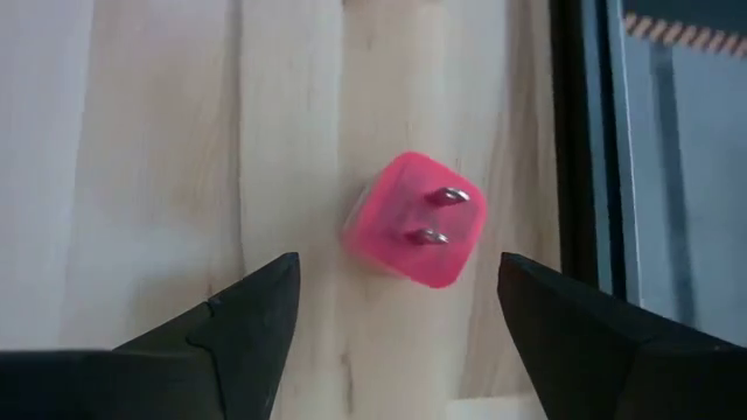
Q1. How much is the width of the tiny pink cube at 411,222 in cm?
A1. 3.5 cm.

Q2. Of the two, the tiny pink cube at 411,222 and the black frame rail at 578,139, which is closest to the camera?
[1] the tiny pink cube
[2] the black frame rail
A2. 1

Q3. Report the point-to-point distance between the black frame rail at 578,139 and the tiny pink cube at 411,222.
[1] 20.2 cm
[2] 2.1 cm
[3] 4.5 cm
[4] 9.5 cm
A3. 4

